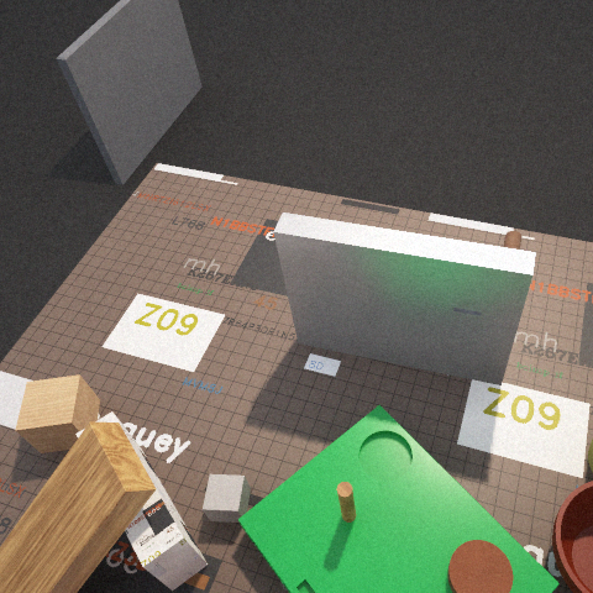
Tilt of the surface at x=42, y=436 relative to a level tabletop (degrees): 90
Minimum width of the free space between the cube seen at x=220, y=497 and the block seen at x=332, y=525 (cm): 0.6
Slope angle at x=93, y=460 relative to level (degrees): 36
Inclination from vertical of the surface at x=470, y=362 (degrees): 0
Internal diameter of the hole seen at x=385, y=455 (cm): 4.6
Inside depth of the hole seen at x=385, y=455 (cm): 0.7
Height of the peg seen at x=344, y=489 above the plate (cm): 5.8
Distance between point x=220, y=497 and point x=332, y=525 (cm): 9.9
